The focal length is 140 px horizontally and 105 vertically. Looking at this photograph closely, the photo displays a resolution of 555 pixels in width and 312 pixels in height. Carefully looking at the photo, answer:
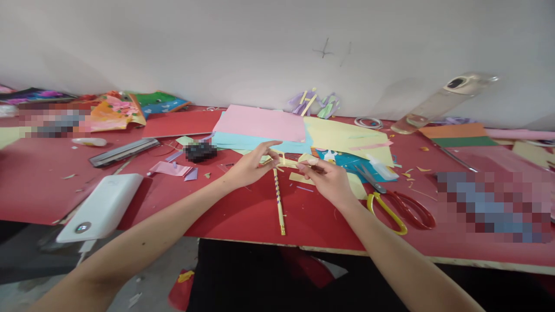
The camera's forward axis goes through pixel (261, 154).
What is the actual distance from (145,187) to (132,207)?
0.054 m

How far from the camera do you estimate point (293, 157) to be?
37.7 centimetres

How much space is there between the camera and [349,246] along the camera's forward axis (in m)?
0.241

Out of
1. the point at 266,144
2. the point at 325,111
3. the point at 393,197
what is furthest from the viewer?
the point at 325,111

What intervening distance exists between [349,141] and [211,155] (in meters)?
0.422

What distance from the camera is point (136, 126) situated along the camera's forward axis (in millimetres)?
458

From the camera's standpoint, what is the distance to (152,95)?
50.1 cm

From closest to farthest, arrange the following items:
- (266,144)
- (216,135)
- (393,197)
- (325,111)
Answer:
1. (266,144)
2. (393,197)
3. (216,135)
4. (325,111)

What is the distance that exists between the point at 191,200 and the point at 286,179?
0.203 m

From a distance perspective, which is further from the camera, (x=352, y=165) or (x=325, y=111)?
(x=325, y=111)

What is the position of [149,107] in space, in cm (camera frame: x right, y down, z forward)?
(-39.4, -22.2, 48.0)

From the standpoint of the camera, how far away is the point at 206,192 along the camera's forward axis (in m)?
0.238

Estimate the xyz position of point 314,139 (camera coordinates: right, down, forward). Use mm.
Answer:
(171, -65, 435)

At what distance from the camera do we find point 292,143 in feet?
1.369

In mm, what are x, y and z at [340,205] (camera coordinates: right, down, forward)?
(143, 121, 243)

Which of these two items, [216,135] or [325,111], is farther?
[325,111]

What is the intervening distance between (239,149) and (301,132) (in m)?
0.218

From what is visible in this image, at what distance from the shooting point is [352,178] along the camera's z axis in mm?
336

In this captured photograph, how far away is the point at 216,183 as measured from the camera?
24.3 cm

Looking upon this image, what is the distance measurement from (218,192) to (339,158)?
33.9 cm

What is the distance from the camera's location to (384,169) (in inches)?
13.40

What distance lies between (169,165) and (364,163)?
51.4 centimetres
